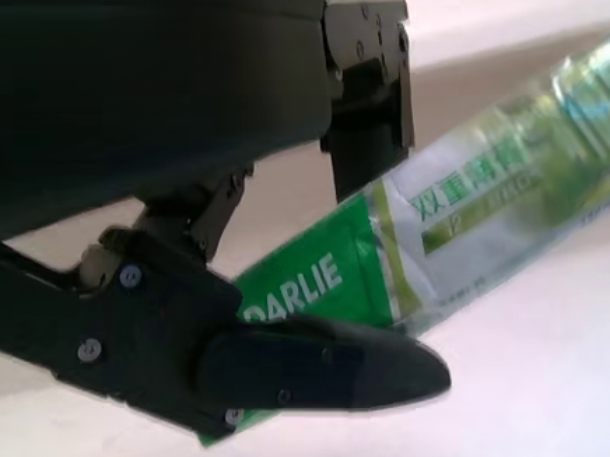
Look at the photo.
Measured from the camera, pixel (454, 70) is 45.3 centimetres away.
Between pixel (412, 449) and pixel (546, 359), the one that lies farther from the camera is pixel (546, 359).
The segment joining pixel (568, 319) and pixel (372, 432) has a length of 11.9 centimetres.
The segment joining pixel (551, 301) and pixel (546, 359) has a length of 5.5 centimetres.
